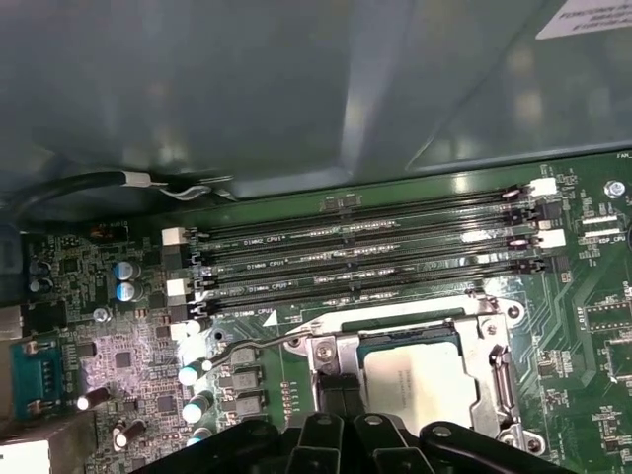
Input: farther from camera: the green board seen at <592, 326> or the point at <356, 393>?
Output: The green board seen at <592, 326>.
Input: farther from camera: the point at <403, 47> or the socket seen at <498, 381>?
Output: The socket seen at <498, 381>.
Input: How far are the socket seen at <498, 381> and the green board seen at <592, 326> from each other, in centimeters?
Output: Roughly 4.9 cm.
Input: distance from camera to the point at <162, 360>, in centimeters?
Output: Roughly 16.8 cm.
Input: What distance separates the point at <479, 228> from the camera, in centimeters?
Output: Roughly 16.6 cm.
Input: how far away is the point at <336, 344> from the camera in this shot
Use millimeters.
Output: Roughly 162 mm.
